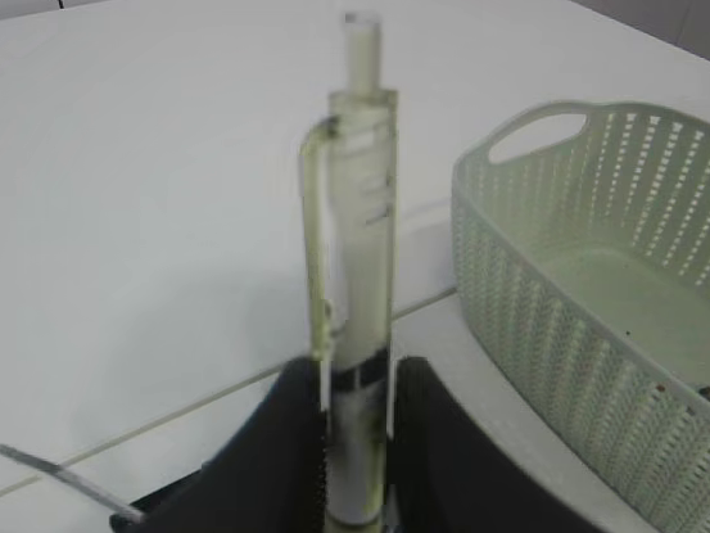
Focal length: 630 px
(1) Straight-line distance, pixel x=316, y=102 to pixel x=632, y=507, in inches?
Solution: about 15.3in
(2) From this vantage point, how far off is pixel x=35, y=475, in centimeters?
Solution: about 28.1cm
